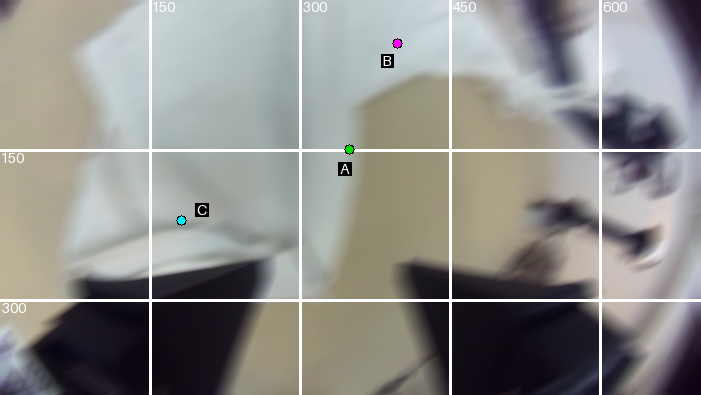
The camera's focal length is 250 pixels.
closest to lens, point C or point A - point C
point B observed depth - 20.0 cm
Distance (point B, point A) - 11.9 cm
